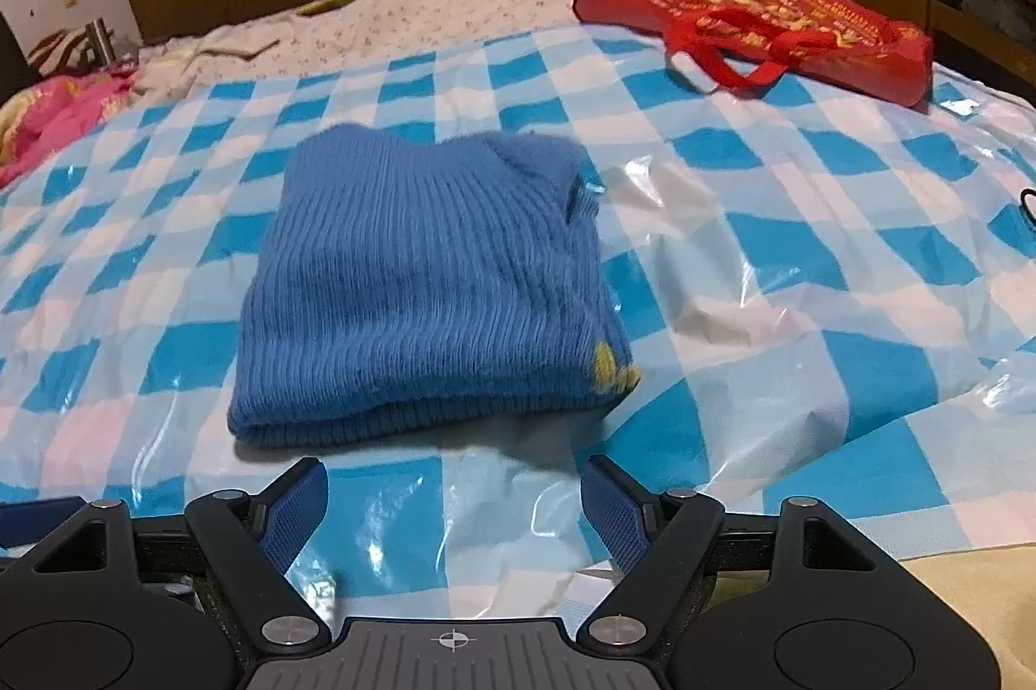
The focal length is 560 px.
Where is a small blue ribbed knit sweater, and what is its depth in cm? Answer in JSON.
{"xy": [423, 286], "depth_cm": 23.6}
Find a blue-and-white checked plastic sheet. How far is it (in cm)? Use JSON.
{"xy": [826, 269], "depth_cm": 23.2}
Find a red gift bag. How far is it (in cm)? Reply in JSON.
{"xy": [709, 0], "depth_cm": 52.3}
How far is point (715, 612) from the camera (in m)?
0.056
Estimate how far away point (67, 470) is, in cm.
23.4
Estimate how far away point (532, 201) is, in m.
0.252
